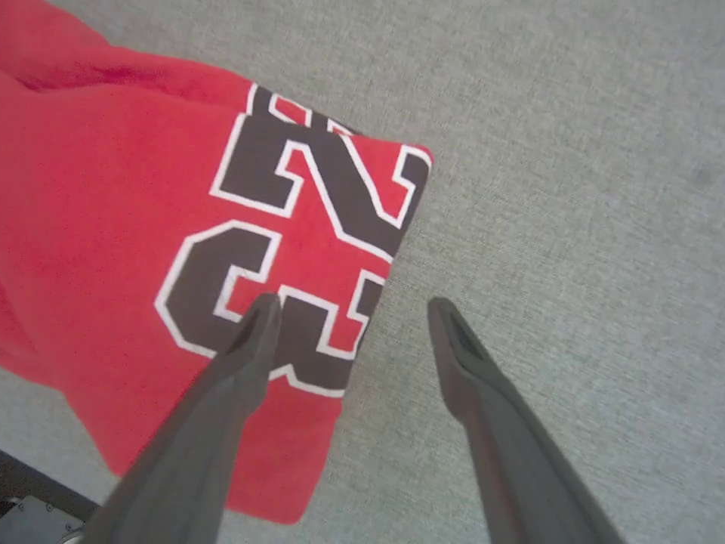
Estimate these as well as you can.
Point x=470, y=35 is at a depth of 6.1 inches.
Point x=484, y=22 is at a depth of 6.1 inches.
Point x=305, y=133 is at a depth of 5.0 inches.
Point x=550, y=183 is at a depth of 5.9 inches.
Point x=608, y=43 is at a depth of 6.2 inches.
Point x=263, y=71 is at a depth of 5.9 inches.
